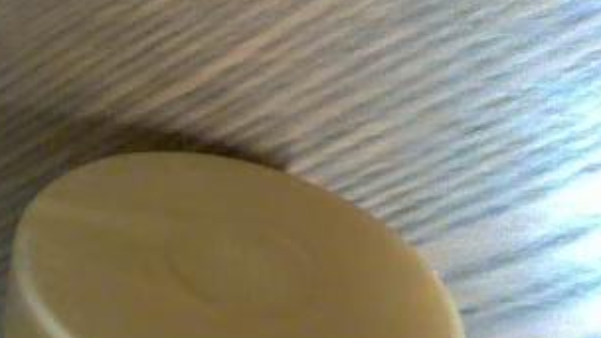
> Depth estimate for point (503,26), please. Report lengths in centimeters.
Looks like 9.5 cm.
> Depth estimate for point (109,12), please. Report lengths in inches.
3.5 in, roughly.
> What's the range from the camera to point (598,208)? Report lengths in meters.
0.104 m.
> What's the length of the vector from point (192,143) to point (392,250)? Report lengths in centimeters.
Straight line: 3.3 cm.
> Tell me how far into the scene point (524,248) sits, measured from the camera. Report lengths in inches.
Looks like 4.1 in.
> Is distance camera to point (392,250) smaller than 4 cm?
No.
